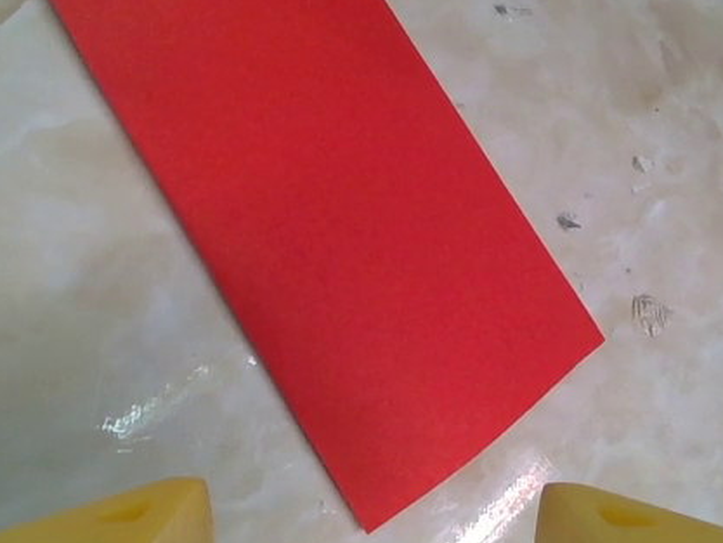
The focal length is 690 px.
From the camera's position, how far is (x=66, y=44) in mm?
172

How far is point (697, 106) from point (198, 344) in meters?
0.217

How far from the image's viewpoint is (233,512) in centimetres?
15.8

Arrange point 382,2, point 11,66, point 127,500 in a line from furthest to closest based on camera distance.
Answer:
point 382,2, point 11,66, point 127,500

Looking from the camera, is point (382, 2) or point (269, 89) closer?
point (269, 89)

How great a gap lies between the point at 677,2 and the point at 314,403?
232mm

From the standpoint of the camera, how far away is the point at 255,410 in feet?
0.546

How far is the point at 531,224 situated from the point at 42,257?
14.1 cm

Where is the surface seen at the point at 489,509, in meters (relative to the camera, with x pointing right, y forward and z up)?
(0.035, 0.184, -0.064)

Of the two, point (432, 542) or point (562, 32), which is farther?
point (562, 32)

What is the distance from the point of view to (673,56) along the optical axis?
10.63 inches

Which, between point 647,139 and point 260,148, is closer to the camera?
point 260,148

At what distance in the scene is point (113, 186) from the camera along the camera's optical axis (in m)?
0.167

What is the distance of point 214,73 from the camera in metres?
0.185

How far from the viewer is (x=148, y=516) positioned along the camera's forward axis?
0.079 m

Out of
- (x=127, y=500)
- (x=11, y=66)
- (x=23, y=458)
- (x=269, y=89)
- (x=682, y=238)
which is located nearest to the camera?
(x=127, y=500)

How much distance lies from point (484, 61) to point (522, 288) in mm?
78

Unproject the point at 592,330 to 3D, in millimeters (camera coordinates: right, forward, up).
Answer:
(73, 214, -19)

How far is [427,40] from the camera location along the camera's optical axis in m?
0.220

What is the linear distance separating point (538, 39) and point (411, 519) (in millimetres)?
168

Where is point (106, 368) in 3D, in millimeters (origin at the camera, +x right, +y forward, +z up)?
(-58, 156, -22)

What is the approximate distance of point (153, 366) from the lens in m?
0.160

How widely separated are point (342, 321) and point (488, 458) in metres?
0.056
